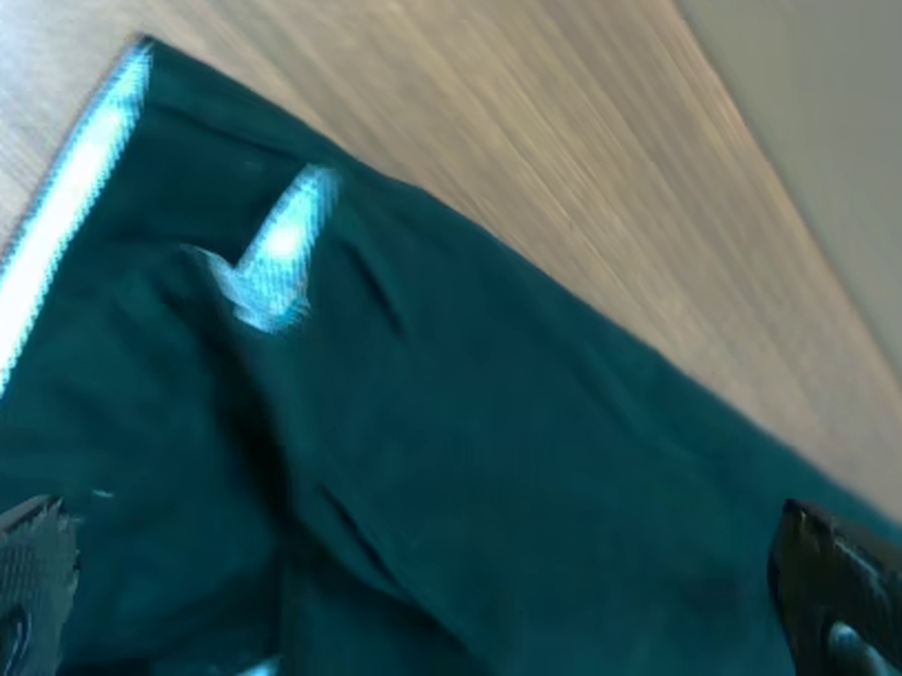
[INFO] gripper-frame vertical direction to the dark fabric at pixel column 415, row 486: down
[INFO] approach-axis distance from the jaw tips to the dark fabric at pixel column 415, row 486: 14 cm
